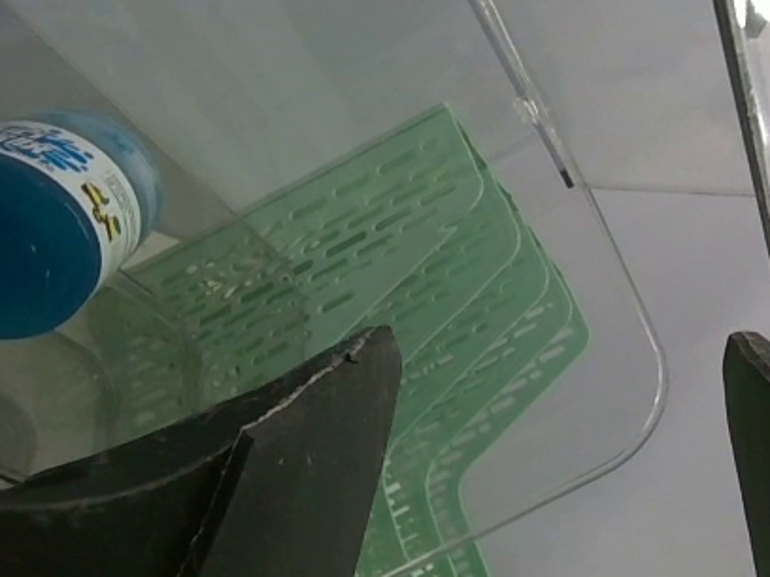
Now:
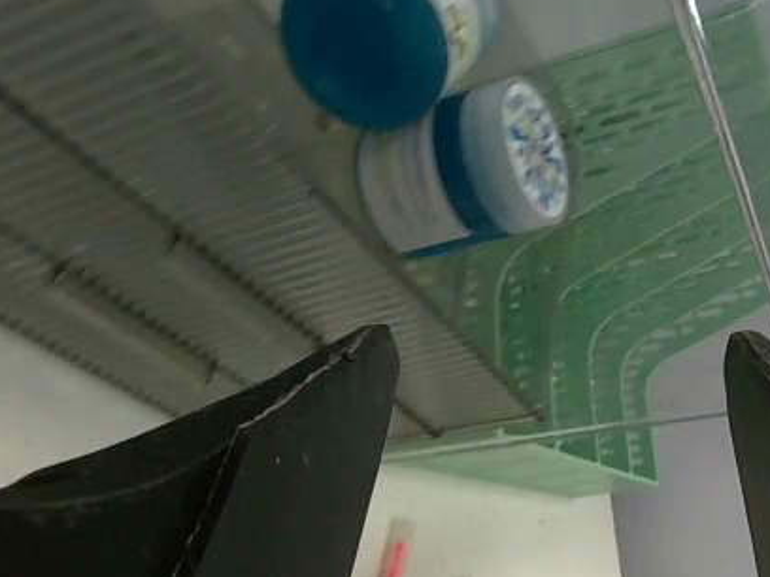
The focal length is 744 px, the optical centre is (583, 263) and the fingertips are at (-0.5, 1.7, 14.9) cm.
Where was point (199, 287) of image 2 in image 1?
out of view
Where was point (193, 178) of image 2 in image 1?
out of view
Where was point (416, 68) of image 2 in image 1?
[57, 261]
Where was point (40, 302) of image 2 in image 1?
out of view
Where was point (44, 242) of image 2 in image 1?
out of view
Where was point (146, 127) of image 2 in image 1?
out of view
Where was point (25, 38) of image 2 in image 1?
out of view
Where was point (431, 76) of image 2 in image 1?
[80, 264]
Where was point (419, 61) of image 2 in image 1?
[59, 252]
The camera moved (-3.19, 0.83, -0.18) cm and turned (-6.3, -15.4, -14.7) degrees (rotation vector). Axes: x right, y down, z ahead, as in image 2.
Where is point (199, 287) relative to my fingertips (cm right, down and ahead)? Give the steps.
Same point in image 1: out of view, so can't triangulate
Estimated depth ~ 24.4 cm
Right of the camera = (x - centre x) * depth / focal length = (199 - 583) * 24.4 / 744 = -12.6 cm
Down from the camera = (y - centre y) * depth / focal length = (287 - 263) * 24.4 / 744 = 0.8 cm
Offset = (right, down, depth) - fingertips = (-12.6, 0.8, 24.4) - (-0.5, 1.7, 14.9) = (-12.1, -0.9, 9.5) cm
Between the fingers? no
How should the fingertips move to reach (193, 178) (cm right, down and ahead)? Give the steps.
Same point in image 1: out of view, so can't triangulate
Estimated depth ~ 20.1 cm
Right of the camera ~ -10.7 cm
Down from the camera ~ -2.3 cm
Offset = (right, down, depth) - fingertips = (-10.7, -2.3, 20.1) - (-0.5, 1.7, 14.9) = (-10.2, -4.0, 5.2) cm
Between the fingers? no
